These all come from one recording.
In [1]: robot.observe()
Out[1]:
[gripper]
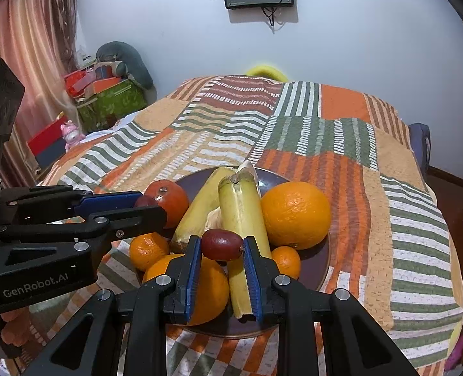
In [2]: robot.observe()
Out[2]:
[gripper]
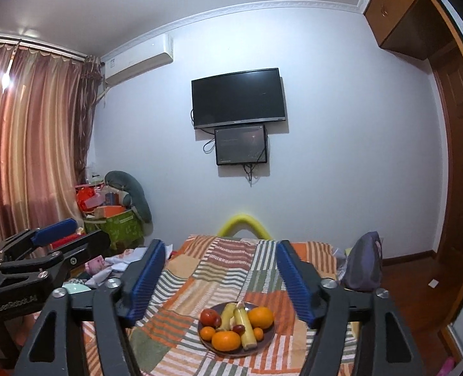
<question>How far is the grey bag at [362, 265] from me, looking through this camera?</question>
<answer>about 117.5 centimeters</answer>
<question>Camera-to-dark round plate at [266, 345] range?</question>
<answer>about 34.1 centimeters</answer>
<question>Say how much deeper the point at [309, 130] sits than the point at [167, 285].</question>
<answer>about 81.9 centimeters</answer>
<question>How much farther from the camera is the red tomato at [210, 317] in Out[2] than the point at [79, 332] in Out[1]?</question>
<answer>37.2 centimeters</answer>
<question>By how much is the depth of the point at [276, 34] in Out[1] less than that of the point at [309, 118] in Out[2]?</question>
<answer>49.9 centimeters</answer>
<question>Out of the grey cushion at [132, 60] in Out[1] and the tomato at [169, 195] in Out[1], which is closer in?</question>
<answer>the tomato</answer>
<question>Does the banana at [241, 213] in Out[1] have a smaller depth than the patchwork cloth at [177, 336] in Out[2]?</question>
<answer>yes</answer>
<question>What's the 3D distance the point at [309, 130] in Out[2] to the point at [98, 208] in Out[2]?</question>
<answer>about 184.8 centimeters</answer>
